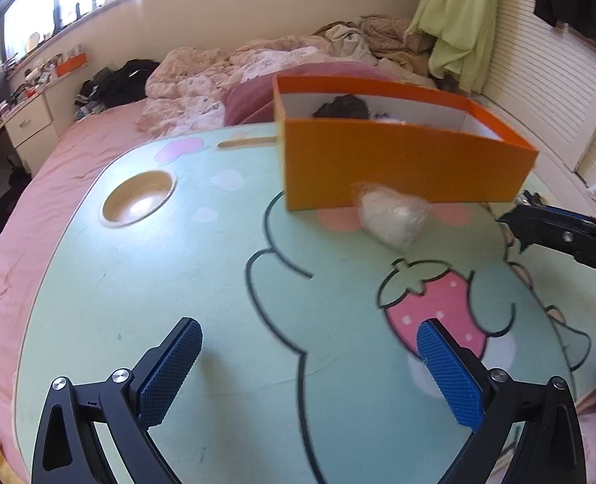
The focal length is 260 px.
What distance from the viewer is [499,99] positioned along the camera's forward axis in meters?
0.64

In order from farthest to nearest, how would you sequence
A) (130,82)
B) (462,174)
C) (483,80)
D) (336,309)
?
(130,82) → (483,80) → (462,174) → (336,309)

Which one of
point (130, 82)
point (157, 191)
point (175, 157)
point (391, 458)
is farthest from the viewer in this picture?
point (130, 82)

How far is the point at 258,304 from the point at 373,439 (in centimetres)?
8.8

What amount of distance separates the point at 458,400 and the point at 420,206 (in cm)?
11.5

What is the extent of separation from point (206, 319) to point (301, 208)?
0.10m

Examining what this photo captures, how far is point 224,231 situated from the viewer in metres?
0.16

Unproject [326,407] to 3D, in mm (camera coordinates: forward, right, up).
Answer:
(95, 12, -73)

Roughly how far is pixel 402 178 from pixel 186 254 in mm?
147

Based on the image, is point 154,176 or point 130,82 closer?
point 154,176

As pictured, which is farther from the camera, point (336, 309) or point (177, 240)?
point (177, 240)

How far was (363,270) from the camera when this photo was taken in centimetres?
14.4

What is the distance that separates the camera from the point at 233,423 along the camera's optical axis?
89 mm

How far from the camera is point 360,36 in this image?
841 mm

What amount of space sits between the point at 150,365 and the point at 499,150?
0.24 meters

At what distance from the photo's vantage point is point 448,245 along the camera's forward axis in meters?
0.16

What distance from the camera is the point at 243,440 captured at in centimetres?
8.4

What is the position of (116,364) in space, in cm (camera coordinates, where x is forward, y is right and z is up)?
(10.1, -9.9, -6.5)

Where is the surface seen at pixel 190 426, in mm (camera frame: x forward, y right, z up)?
(86, -50, -83)

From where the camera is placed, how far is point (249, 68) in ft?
1.73

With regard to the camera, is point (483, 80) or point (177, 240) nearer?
point (177, 240)

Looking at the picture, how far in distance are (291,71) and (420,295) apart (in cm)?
39.1

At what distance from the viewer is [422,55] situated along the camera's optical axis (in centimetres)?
78.7
